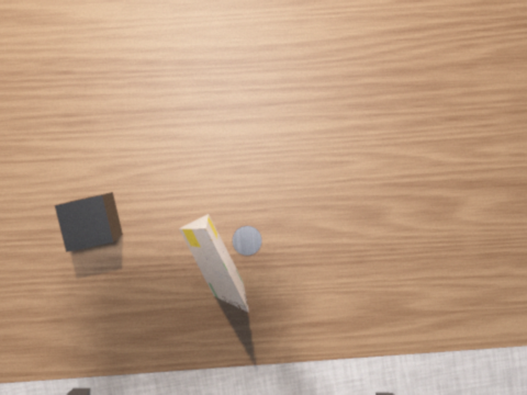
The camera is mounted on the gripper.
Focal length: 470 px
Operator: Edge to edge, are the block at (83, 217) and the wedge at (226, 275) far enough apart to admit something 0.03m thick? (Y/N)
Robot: Y.
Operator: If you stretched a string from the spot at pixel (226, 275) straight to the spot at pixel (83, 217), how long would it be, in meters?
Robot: About 0.11m.
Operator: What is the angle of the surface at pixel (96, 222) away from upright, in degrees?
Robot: About 90°.
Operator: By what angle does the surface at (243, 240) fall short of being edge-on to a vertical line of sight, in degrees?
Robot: About 90°.
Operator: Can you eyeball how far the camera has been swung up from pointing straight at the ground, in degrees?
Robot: About 7°.
